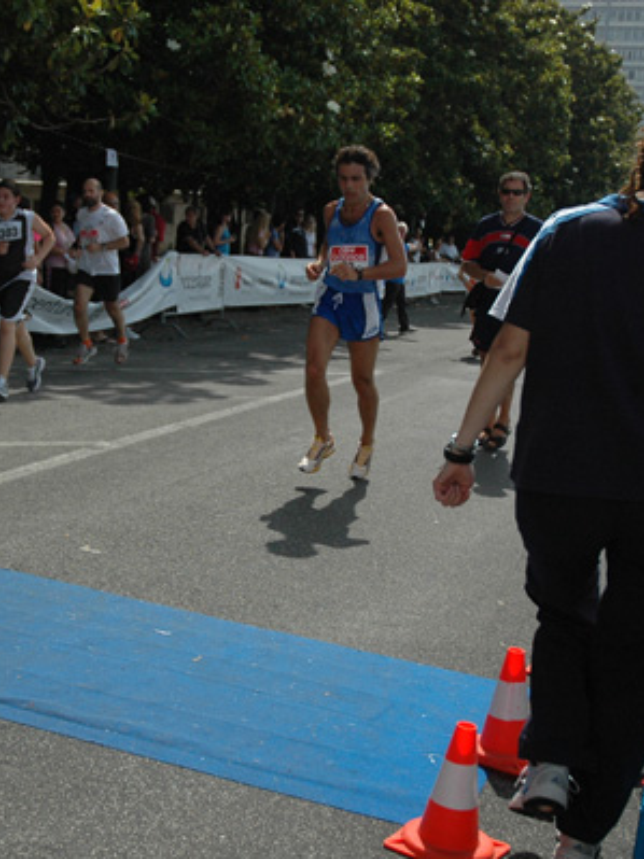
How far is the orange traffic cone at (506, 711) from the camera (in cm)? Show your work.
Opposite edges: (511, 646), (499, 773)
True size ≈ 39.3 cm
Size in pixels = √((511 − 499)² + (773 − 646)²) = 128 px
Focal length ≈ 1310 px
Distance from the camera = focal length × true size ÷ size in pixels = 1310 × 39.3 ÷ 128 = 402.2 cm
